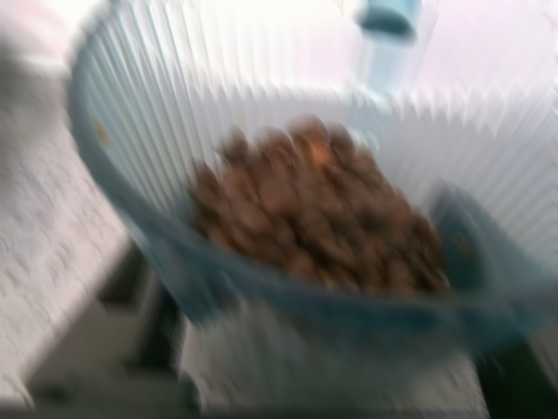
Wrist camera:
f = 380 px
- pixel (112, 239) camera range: 0.16 m
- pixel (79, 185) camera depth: 0.18 m
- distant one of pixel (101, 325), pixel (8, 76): pixel (8, 76)
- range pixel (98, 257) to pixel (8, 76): 0.15 m
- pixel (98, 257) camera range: 0.16 m
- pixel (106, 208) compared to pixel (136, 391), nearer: pixel (136, 391)
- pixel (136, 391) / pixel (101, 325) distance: 0.02 m
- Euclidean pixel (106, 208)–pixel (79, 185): 0.02 m
